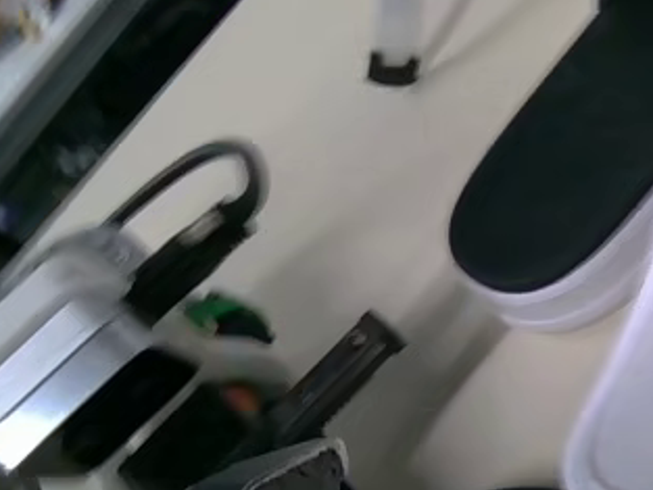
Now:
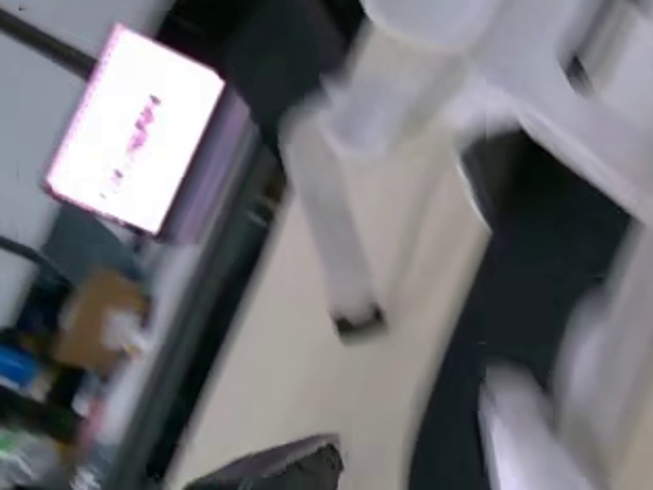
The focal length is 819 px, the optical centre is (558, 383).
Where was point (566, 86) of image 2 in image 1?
out of view
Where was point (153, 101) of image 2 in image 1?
out of view
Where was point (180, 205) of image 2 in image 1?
out of view
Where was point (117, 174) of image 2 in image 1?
out of view
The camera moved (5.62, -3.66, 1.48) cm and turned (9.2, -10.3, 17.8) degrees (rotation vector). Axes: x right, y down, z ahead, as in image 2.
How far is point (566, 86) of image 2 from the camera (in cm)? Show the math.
Match in image 1: out of view, so can't triangulate
Estimated depth ≈ 21.3 cm
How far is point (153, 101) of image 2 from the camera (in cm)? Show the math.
Match in image 1: out of view, so can't triangulate
Estimated depth ≈ 119.6 cm
